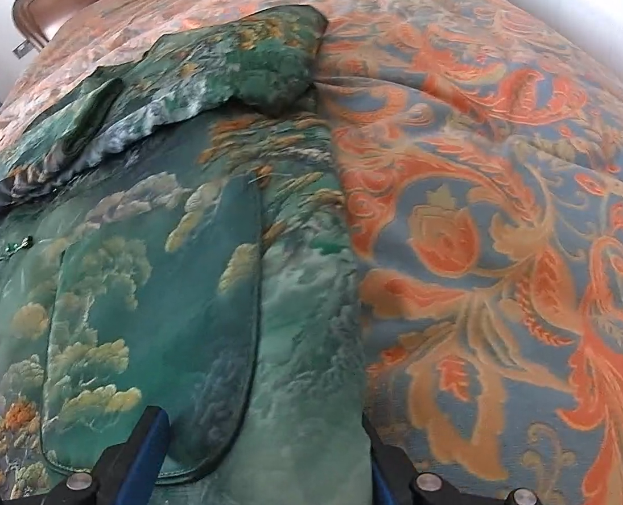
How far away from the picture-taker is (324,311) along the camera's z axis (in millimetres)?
119

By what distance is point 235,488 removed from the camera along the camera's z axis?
0.272 feet

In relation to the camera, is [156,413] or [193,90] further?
[193,90]

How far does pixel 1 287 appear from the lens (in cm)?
20.4

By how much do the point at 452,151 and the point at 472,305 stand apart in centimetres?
10.7

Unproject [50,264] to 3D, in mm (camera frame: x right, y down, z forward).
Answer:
(-184, 1, 198)

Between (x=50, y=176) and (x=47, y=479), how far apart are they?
300 mm

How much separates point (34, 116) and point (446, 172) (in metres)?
0.823

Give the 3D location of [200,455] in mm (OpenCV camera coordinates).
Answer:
(-34, 64, 93)

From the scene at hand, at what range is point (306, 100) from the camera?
26.4cm

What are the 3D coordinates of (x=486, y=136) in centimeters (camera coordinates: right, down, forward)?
(12.2, -8.5, 21.0)

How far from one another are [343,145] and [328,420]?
18.1 centimetres

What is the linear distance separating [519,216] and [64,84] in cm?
99.2

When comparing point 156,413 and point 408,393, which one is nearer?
point 156,413

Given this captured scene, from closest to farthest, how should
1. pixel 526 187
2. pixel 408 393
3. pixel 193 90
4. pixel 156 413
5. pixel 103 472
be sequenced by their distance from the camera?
pixel 103 472
pixel 156 413
pixel 408 393
pixel 526 187
pixel 193 90

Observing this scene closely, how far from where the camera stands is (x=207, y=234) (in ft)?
0.530

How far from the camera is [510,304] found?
14.4 centimetres

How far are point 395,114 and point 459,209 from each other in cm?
9.4

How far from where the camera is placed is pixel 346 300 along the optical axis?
0.400ft

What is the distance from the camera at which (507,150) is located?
202 mm

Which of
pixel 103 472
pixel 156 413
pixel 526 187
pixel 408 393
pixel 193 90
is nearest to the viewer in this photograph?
pixel 103 472

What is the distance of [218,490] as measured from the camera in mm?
84
